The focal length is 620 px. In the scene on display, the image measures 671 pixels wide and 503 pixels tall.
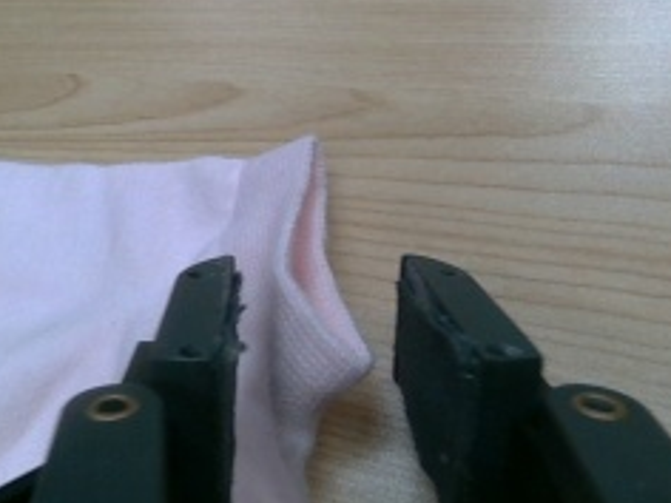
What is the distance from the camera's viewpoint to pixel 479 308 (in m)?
0.081

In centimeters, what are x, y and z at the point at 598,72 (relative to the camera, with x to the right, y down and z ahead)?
(5.7, -3.9, 14.3)

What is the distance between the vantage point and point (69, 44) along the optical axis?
18.5 centimetres

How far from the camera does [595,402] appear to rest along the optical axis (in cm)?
7.2

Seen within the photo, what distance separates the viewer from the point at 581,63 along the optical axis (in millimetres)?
146

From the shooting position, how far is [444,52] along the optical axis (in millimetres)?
155

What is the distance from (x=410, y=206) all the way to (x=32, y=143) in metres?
0.105

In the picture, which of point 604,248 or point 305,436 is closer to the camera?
point 305,436

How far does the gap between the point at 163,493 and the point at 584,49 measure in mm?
135

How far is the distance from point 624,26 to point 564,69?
0.018 metres

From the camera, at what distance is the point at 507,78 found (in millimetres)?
147

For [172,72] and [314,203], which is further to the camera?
[172,72]

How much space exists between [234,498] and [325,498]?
0.79 inches

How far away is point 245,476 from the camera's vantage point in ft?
0.283

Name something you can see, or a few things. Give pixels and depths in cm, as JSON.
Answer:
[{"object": "ribbed cuff", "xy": [308, 305], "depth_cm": 9.6}]

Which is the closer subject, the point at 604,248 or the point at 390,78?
the point at 604,248

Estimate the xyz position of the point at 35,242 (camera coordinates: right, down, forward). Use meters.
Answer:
(-0.066, -0.002, 0.129)

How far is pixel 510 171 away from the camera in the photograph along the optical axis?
0.434 feet
